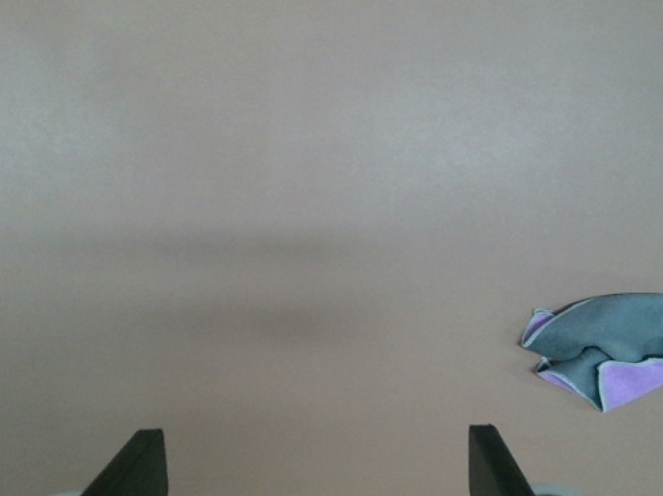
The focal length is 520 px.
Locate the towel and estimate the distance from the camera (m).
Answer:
(605,351), 0.581 m

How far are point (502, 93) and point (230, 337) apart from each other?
0.429 meters

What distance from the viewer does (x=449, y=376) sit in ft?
2.032

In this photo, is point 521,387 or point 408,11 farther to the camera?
point 521,387

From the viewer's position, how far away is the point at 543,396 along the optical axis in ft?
2.018

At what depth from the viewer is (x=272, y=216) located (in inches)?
24.11

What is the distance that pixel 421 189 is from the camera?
1.952 feet

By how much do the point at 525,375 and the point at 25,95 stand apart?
2.241 feet

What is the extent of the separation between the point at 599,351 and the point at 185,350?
0.492 m

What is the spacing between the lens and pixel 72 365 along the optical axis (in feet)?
2.137

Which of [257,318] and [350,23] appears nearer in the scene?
[350,23]

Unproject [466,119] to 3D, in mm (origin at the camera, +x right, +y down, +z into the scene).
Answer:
(155, -147, 581)

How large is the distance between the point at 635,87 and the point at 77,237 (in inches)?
26.54

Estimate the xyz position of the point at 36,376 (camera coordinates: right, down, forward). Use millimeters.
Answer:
(-369, 162, 657)

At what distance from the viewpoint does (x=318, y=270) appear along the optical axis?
0.616 metres

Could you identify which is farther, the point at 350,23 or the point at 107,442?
the point at 107,442

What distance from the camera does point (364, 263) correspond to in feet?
2.004

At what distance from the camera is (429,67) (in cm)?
57.7
